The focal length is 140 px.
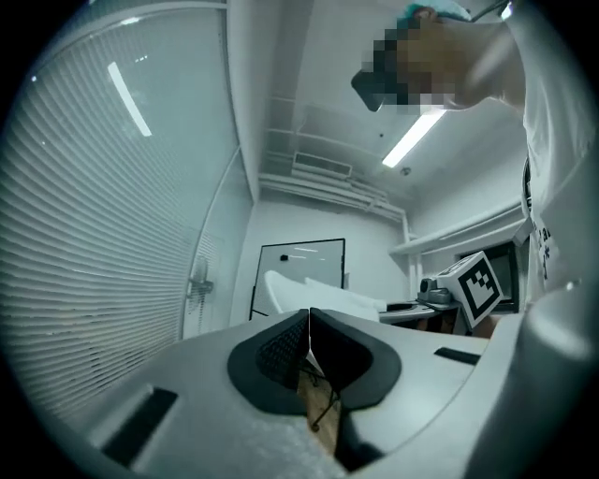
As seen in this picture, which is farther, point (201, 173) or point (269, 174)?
point (269, 174)

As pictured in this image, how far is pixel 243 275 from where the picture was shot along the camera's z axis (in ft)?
6.439

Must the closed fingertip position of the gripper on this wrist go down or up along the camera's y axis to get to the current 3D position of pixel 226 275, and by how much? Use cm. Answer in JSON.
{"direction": "down", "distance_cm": 33.3}

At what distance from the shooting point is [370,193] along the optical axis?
2.347 m

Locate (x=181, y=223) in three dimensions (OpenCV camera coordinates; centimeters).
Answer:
(-65.0, -9.2, 61.1)

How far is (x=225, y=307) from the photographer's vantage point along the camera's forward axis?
142.5 centimetres

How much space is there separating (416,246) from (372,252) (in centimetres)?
78.7

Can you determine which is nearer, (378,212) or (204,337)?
(204,337)

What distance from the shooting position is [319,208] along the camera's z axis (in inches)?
103.54

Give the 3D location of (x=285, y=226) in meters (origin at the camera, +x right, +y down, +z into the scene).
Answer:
(-0.298, -0.231, 2.392)

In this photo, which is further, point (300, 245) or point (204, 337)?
point (300, 245)

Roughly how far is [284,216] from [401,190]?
2422 millimetres

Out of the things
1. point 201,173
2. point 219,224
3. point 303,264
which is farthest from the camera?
point 303,264

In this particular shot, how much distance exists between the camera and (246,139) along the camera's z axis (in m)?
1.169

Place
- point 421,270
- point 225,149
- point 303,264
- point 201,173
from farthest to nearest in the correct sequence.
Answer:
point 421,270 > point 303,264 > point 225,149 > point 201,173

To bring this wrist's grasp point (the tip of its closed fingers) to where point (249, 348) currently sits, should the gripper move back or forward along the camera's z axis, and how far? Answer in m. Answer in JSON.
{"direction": "back", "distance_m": 0.048}

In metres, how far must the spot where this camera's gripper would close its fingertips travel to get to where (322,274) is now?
1.238

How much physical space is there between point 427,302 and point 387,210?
2.828 meters

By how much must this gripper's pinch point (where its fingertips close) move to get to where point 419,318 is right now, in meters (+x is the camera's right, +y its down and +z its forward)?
(0.120, 0.033, 0.007)

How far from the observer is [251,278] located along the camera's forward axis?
197.6cm

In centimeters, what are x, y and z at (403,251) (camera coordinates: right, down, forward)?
(188.3, 20.4, 232.3)

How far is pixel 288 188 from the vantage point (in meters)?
2.219

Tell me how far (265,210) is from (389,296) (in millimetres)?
2788

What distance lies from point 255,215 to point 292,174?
3.021 ft

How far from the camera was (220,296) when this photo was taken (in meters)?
1.278

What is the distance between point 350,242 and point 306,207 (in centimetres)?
104.8

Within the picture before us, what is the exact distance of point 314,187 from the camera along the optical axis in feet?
7.146
